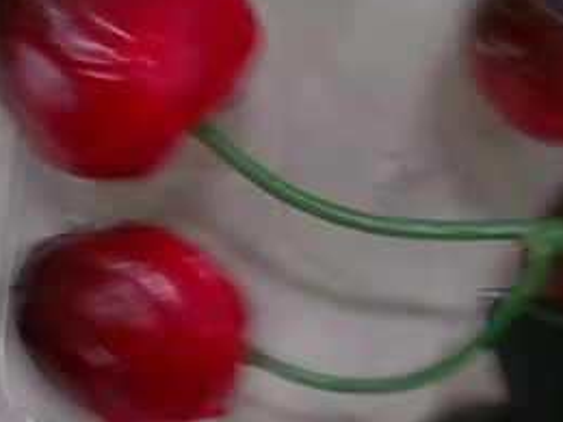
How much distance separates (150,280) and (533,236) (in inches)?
1.70

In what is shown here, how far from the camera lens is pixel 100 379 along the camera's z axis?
0.09m

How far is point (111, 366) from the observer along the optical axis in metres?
0.09

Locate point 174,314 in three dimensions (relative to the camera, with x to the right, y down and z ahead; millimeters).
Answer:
(-12, 11, 94)

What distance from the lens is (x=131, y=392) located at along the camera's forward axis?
94 mm

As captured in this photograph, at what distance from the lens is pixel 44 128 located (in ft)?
0.30

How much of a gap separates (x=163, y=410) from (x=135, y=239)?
0.065ft

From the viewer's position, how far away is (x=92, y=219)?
0.11 m

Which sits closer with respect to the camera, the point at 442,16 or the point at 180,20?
the point at 180,20

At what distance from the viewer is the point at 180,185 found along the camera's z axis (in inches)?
4.44

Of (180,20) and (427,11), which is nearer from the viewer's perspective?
(180,20)

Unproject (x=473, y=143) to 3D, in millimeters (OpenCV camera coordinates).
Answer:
(24, -8, 116)

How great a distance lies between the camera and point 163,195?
0.369 ft

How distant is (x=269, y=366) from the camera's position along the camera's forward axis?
0.12m

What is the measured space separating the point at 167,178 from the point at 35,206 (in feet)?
0.06

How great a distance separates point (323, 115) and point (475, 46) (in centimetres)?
2.1

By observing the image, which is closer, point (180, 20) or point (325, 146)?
point (180, 20)

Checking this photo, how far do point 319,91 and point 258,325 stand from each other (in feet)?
0.10

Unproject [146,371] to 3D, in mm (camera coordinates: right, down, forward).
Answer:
(-15, 18, 93)

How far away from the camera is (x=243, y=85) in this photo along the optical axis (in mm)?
113
